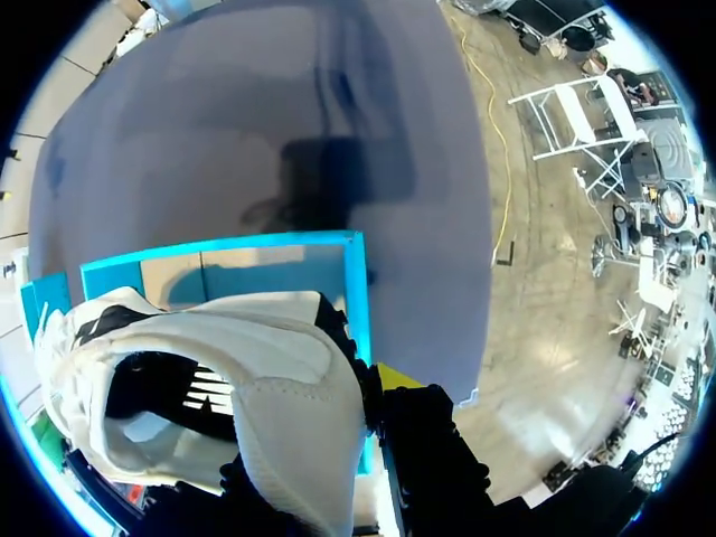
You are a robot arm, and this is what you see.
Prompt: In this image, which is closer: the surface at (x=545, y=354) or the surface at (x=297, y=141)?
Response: the surface at (x=297, y=141)

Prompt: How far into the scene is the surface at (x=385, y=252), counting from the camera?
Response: about 325 millimetres

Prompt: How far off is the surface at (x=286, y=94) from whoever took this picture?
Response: about 271 millimetres

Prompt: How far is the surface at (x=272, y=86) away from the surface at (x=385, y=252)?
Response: about 318 millimetres

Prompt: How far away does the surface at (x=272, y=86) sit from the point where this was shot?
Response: about 265 millimetres

